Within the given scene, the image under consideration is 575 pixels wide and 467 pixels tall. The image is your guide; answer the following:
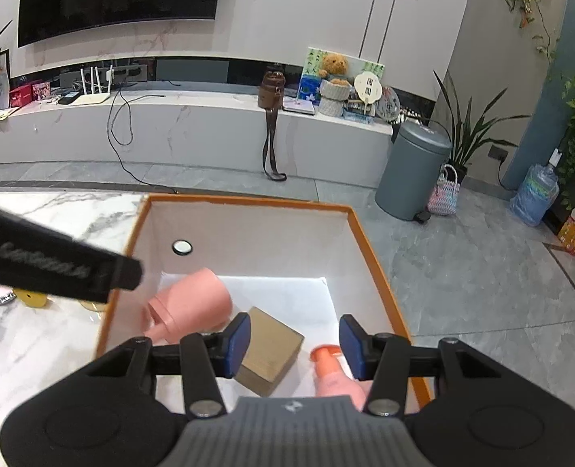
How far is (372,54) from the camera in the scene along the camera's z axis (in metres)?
1.23

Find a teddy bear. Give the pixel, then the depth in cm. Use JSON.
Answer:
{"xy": [333, 66], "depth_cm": 119.2}

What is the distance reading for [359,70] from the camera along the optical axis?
1256 mm

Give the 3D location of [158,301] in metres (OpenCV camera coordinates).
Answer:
(-0.115, 0.060, 0.248)

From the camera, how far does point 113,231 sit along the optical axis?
1.231ft

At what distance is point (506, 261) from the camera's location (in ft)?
3.84

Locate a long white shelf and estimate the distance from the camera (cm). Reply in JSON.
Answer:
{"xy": [179, 126], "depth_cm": 119.3}

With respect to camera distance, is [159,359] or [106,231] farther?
[106,231]

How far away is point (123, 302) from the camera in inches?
7.54

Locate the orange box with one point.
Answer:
(366,235)

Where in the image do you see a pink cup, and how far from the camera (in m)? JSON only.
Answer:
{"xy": [192, 306], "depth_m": 0.255}

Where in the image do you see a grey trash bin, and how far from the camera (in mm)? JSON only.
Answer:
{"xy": [412, 171], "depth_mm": 1128}

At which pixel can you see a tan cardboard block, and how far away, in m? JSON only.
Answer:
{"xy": [270, 351], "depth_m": 0.239}

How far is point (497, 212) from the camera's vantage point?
154.7cm

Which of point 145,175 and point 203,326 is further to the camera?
point 145,175

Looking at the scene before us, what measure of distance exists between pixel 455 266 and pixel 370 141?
2.123 feet

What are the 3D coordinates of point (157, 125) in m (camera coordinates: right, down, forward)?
(-0.568, -0.475, 1.179)

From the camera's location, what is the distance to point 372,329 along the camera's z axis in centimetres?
24.6

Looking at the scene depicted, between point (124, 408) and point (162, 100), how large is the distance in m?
1.39

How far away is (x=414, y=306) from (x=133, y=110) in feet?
4.42

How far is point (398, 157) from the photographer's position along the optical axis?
115.5cm

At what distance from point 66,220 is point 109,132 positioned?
1032mm

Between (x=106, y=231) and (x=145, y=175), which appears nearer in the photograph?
(x=106, y=231)
